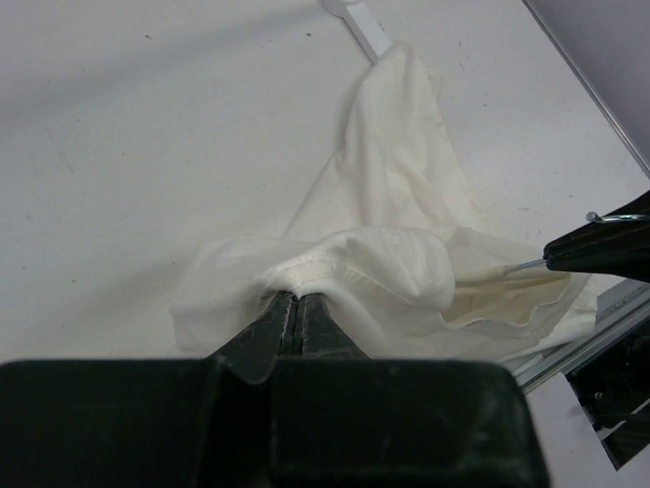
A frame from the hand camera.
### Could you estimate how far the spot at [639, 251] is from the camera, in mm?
Looks like 172 millimetres.

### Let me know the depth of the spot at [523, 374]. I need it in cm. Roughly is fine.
Close to 46 centimetres.

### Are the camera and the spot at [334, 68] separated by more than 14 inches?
yep

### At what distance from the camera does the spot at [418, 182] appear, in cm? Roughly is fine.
The depth is 49 centimetres.

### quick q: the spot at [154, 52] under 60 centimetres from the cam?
yep

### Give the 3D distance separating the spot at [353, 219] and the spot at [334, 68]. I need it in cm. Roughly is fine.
roughly 23 centimetres

